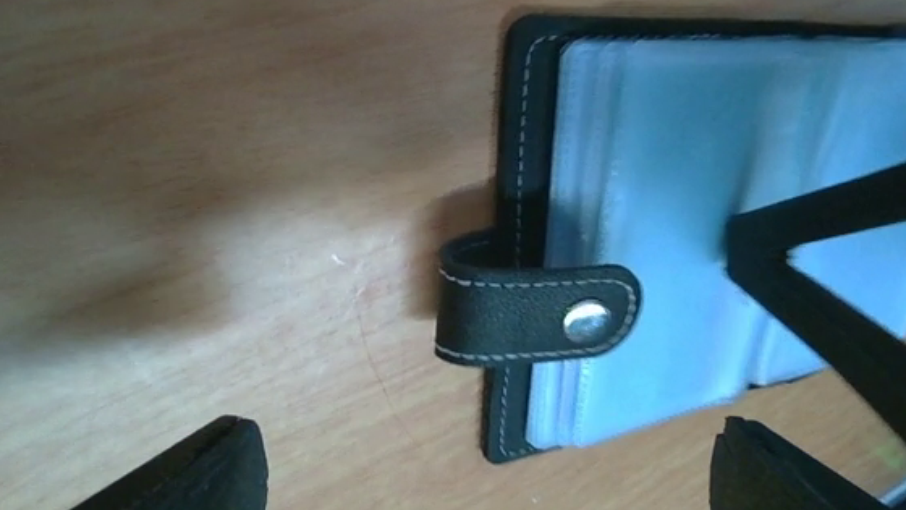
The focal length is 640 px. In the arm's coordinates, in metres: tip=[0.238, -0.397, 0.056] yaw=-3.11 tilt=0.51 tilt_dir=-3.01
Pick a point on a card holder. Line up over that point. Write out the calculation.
Card holder: pixel (537, 308)
Where the gripper would land: (389, 324)
Offset right in the picture ≈ 0.022 m
Offset up in the picture ≈ 0.008 m
Picture right, in the arm's axes = (cos(yaw), sin(yaw)) = (cos(-3.11), sin(-3.11)) = (-1.000, -0.032)
Picture up, in the arm's axes = (-sin(yaw), cos(yaw)) = (0.032, -1.000)
Move = offset right × picture right + offset up × picture up = 0.022 × (-1.000, -0.032) + 0.008 × (0.032, -1.000) = (-0.022, -0.009) m
Goal = tip + move = (0.238, -0.397) + (-0.022, -0.009) = (0.216, -0.406) m
Distance to move = √((-0.022)² + (-0.009)²) = 0.024 m
Lined up already (within 0.02 m)? 0.024 ≥ 0.02, so no
